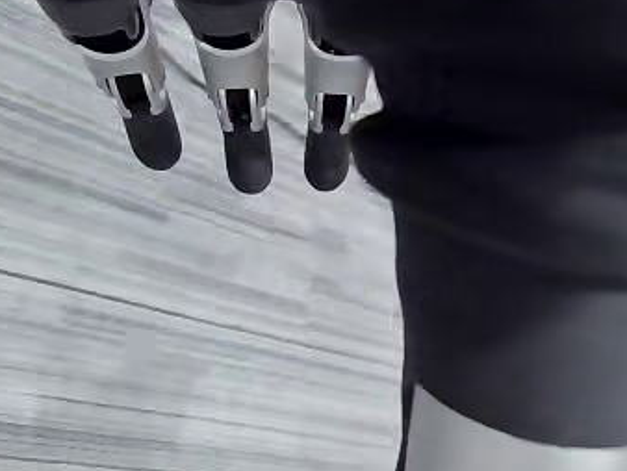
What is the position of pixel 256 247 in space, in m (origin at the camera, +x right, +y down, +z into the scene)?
(-0.075, 0.017, 0.740)

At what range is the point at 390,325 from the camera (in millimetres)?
839

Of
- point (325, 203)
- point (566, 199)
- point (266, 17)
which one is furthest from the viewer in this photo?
point (325, 203)

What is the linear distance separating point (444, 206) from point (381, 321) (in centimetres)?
78.1

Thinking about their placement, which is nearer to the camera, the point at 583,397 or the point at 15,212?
the point at 583,397

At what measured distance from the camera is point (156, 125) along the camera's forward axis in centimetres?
16.2

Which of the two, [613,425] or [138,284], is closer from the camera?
[613,425]

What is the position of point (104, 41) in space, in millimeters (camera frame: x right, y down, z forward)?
(-44, -41, 123)

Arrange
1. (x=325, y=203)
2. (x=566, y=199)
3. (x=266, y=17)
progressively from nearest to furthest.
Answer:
(x=566, y=199) < (x=266, y=17) < (x=325, y=203)

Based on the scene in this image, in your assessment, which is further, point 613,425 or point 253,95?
point 253,95

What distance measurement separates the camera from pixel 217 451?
0.643 meters

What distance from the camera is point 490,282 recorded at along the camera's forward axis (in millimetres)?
67

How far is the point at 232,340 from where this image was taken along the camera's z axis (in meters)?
0.687

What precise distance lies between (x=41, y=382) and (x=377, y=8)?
0.596m

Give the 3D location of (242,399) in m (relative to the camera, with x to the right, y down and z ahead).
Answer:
(-0.087, 0.200, 0.676)

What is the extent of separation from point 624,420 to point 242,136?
13.1cm

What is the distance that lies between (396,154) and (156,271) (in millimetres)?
621

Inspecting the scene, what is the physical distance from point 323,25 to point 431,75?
0.018 m

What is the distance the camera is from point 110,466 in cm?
57.6

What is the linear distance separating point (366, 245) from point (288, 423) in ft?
0.953

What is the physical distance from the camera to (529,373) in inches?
2.73

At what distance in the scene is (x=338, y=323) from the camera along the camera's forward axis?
2.576 feet

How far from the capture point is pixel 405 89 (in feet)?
0.212
